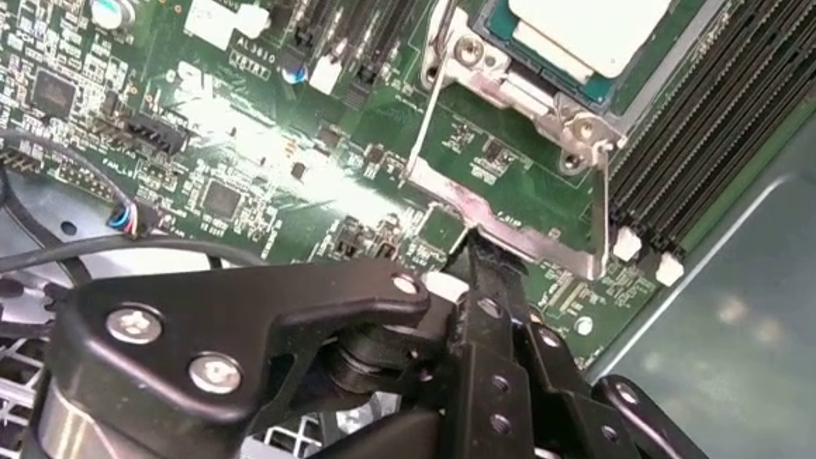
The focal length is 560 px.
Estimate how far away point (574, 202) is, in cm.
20.4
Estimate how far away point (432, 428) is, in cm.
8.5
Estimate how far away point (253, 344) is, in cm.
7.8
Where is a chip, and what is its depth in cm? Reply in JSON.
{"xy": [54, 93], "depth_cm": 17.6}
